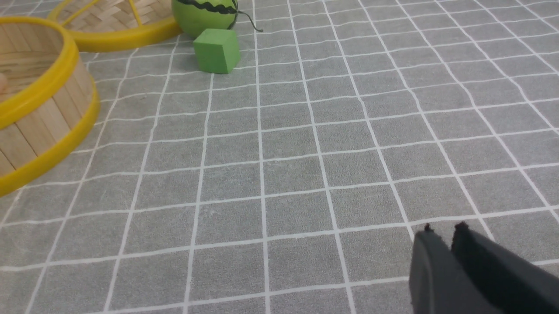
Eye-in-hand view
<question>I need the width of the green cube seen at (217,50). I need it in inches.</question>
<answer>About 1.9 inches.</answer>
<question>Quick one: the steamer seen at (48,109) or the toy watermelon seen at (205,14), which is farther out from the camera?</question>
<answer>The toy watermelon.</answer>
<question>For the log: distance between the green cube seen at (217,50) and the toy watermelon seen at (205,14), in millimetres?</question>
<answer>About 68 millimetres.</answer>
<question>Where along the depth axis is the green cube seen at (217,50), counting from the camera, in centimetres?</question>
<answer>About 41.6 centimetres.</answer>
